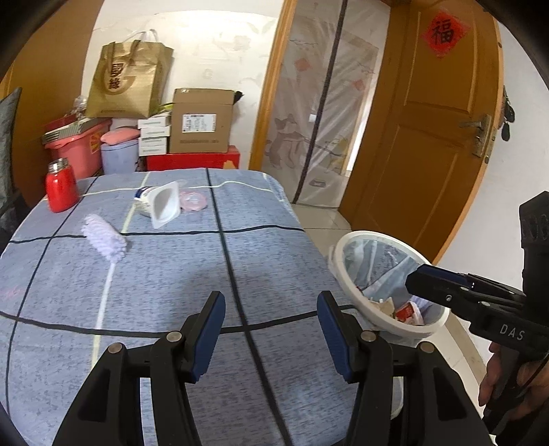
From the lens, the wooden door at (x=429, y=137) is about 27.2 inches away.
From the lens, the blue cloth-covered table at (x=165, y=274) is about 8.9 inches away.
From the lens, the point at (x=176, y=226) is about 12.0 inches away.
From the lens, the pink lid at (x=194, y=201) is about 13.1 inches away.
From the lens, the tipped white yogurt cup at (x=160, y=204) is about 11.5 inches away.
From the lens, the lilac brush at (x=103, y=237) is about 8.2 inches away.
